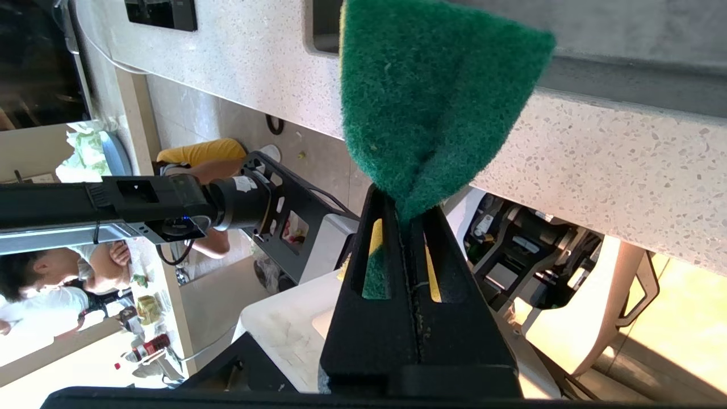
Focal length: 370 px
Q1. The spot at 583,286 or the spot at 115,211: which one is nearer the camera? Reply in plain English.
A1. The nearer one is the spot at 115,211.

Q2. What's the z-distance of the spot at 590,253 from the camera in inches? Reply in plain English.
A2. 39 in.

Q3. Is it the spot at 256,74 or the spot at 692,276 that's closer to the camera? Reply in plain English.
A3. The closer one is the spot at 256,74.

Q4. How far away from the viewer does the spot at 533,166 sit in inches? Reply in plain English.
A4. 13 in or so.

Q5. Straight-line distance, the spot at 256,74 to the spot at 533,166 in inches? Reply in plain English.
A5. Around 17 in.

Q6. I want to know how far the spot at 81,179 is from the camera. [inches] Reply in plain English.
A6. 51 in or so.

